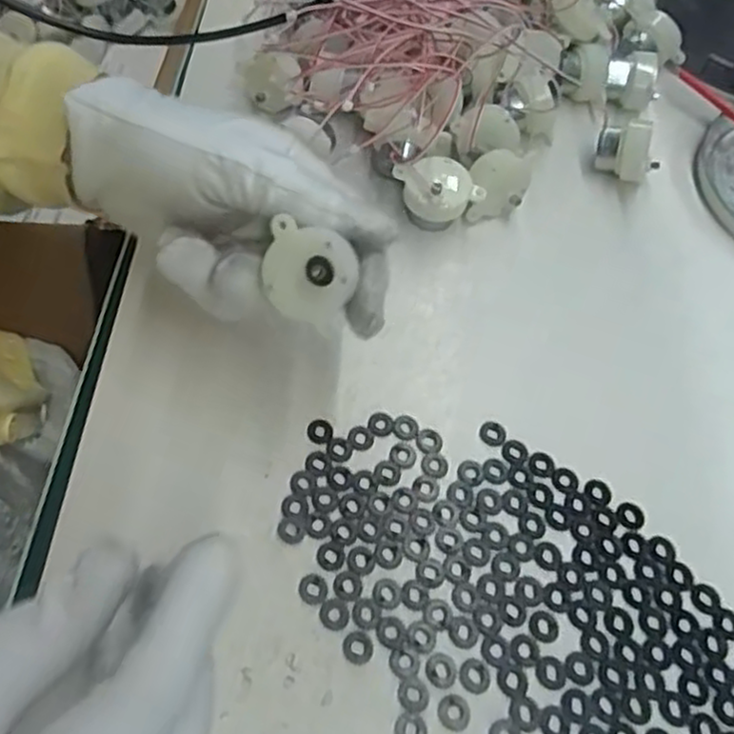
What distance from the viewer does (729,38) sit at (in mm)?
414

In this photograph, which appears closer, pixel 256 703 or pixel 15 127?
pixel 256 703

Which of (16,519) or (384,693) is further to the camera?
(16,519)

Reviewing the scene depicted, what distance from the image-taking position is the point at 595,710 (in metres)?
0.276

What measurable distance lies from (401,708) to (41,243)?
0.362 meters

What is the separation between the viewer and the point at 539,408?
33.1 cm

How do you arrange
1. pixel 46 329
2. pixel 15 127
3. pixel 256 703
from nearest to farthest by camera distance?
pixel 256 703, pixel 15 127, pixel 46 329

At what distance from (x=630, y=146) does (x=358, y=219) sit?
0.198 meters

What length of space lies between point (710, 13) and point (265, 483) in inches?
14.06

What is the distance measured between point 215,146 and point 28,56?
0.104 m

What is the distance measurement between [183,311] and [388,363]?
0.094 m

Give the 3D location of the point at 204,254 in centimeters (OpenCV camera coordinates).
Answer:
(-6.2, -4.3, 27.5)

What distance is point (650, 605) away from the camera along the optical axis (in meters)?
0.296

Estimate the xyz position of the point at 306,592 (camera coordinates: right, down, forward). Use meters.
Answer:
(-0.023, 0.080, 0.282)

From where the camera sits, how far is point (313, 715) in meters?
0.265

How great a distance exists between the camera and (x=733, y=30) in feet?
1.349

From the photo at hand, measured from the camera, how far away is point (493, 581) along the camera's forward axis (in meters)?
0.292

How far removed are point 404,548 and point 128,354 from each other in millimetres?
137

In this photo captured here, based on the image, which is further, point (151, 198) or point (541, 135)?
point (541, 135)

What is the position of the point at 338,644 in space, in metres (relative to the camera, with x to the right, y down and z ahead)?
(-0.011, 0.096, 0.276)

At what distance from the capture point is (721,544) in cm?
30.8

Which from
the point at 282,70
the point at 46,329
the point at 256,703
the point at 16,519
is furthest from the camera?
the point at 46,329

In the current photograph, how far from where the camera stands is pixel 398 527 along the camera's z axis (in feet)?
0.976
